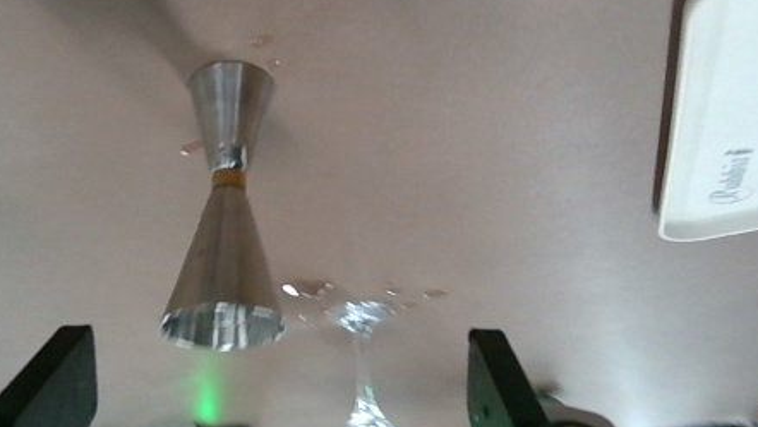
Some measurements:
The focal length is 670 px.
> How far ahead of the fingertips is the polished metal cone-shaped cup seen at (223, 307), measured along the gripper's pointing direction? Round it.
7 cm.
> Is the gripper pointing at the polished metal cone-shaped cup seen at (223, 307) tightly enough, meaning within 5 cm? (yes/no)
Yes.
